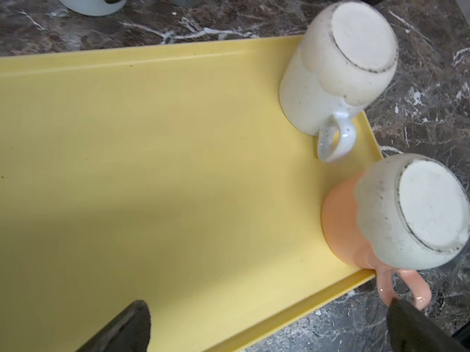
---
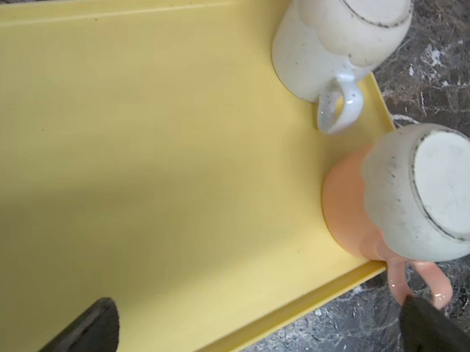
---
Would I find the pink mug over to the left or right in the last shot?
Right.

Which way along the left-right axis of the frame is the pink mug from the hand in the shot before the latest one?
Right.

